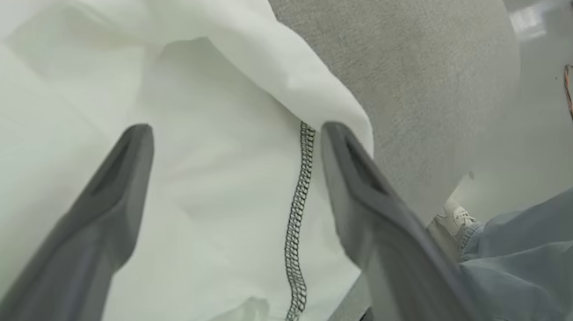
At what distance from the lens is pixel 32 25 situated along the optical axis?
13.8cm

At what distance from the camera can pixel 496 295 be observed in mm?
718

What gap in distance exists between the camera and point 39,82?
0.139 meters

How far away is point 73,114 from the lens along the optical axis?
0.145m

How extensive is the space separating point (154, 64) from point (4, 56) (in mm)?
56

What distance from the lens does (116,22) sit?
14.9 centimetres

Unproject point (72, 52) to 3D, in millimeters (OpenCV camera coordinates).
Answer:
(-78, -39, 146)

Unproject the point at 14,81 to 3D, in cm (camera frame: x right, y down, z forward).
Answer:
(-9.2, -2.6, 13.3)

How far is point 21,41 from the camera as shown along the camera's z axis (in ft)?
0.447

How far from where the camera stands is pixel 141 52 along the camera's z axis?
162 millimetres

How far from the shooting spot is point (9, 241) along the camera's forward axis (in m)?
0.129

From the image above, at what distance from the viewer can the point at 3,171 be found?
12.8cm

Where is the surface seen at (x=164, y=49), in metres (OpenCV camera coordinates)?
(-0.049, -0.045, 0.168)
